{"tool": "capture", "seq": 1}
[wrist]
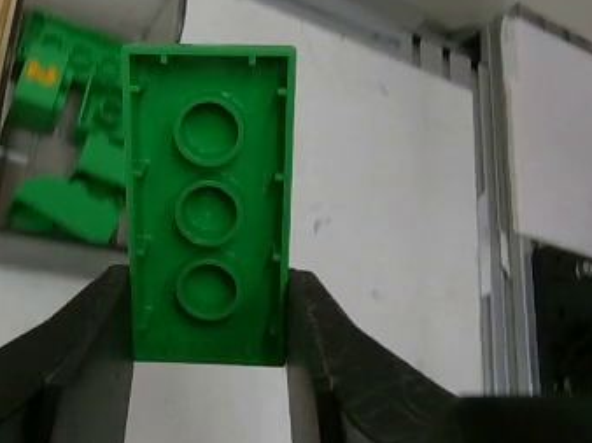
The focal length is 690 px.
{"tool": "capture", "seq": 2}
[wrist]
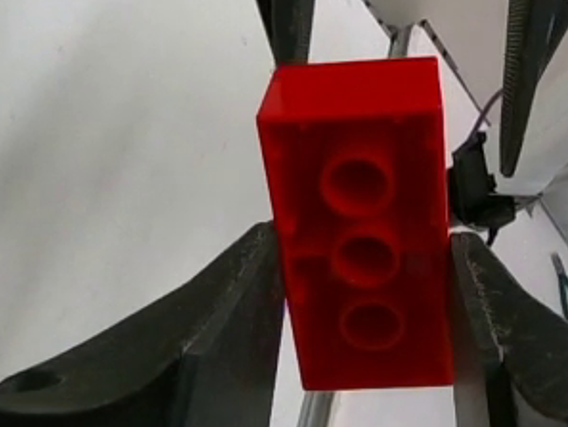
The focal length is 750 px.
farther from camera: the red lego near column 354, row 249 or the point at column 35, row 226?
Farther: the point at column 35, row 226

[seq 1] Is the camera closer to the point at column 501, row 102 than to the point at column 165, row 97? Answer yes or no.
No.

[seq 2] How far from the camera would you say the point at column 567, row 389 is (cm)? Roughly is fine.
Somewhere near 7 cm.

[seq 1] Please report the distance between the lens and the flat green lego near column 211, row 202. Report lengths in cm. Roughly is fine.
14 cm.

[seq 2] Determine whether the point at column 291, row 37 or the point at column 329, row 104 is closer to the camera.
Closer: the point at column 329, row 104

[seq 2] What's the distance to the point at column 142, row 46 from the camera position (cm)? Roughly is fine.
Roughly 56 cm.

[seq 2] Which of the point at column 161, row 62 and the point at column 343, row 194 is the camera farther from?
Probably the point at column 161, row 62.

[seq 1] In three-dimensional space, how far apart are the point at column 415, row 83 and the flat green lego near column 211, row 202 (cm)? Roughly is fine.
About 40 cm apart.

